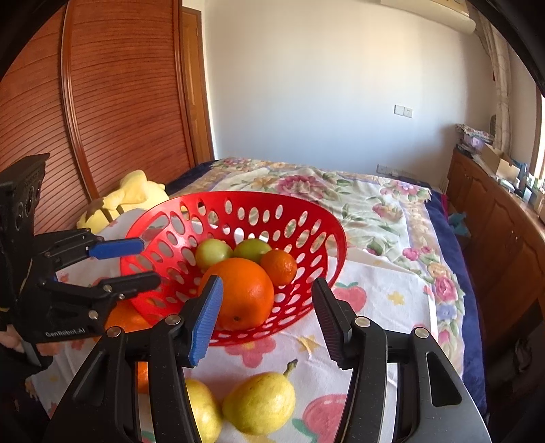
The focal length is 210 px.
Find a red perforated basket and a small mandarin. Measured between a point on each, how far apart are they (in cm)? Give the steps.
Red perforated basket: pixel (320, 218), depth ≈ 24.9 cm
Small mandarin: pixel (279, 268), depth ≈ 23.6 cm
Gap in the image plane ≈ 7.6 cm
Depth gap = 24.9 - 23.6 = 1.3 cm
Total distance = √(gap in the image plane² + depth gap²) = √(7.6² + 1.3²) = 7.7 cm
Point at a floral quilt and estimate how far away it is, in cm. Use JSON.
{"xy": [340, 194], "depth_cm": 102.3}
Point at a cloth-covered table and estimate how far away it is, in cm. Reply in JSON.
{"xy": [385, 296], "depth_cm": 24.7}
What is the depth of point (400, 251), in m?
0.668
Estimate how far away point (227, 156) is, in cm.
233.8
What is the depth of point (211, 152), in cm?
229.0
